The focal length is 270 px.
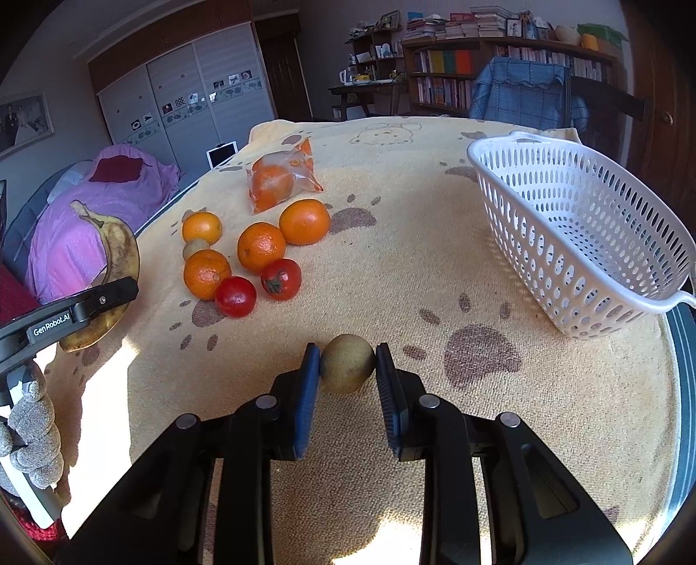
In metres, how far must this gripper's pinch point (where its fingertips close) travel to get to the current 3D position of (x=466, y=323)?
0.075

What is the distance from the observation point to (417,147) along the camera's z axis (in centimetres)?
33.0

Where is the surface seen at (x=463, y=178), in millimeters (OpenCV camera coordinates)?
(128, -115, 252)

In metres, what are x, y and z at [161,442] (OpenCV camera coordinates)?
(-0.052, 0.044, 0.053)

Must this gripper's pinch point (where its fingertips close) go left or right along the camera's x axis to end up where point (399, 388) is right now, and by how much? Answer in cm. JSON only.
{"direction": "right", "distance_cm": 1.7}

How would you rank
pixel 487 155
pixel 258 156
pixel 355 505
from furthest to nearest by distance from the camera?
pixel 258 156
pixel 487 155
pixel 355 505

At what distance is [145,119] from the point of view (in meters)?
2.337

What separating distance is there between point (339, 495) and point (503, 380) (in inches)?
3.94

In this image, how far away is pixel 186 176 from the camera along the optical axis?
1968 mm

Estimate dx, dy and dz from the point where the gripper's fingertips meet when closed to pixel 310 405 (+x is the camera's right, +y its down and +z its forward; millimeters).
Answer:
(-13, 5, -43)

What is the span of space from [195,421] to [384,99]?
319.8cm

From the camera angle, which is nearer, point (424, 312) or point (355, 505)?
point (355, 505)

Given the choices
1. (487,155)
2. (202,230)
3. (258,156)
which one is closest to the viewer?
(487,155)

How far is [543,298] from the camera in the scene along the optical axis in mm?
121

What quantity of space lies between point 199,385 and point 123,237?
0.138 metres

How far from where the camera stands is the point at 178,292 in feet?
0.714

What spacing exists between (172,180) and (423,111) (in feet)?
6.858

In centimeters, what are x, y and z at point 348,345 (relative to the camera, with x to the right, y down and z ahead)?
(0.2, 2.6, 11.6)

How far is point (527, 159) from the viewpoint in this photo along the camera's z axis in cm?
16.2

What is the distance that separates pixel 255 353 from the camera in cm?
16.0

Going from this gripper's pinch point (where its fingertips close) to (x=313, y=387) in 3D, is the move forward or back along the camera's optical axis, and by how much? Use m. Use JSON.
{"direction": "back", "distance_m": 0.033}

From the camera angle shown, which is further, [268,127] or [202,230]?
[268,127]

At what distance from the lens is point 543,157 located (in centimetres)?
16.2

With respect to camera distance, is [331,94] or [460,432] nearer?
[460,432]

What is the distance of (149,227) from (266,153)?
257mm

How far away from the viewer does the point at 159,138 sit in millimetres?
2613

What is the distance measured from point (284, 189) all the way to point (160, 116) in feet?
12.837
